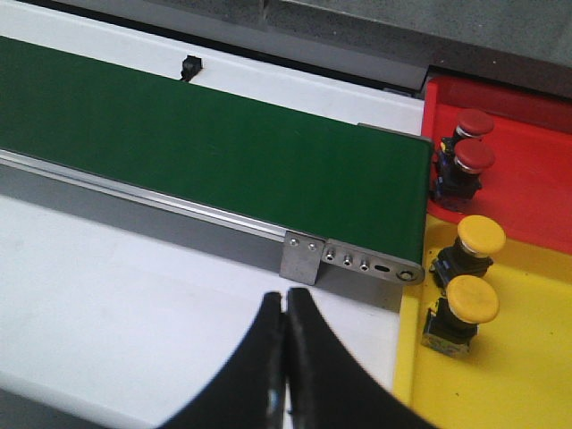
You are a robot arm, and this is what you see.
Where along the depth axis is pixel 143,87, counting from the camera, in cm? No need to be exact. 45 cm
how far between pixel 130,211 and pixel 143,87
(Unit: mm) 128 mm
